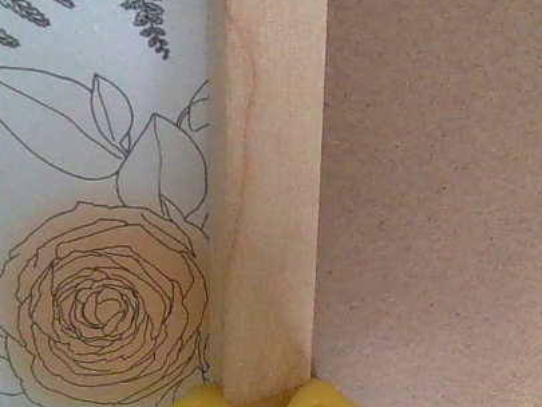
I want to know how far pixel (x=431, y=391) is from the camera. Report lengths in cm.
Roughly 10.9 centimeters

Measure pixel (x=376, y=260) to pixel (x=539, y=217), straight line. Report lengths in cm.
Roughly 3.6 centimeters

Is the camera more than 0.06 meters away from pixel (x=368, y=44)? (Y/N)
Y

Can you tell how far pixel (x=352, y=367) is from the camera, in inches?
Roughly 4.0 inches

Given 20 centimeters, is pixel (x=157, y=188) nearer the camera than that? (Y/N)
Y

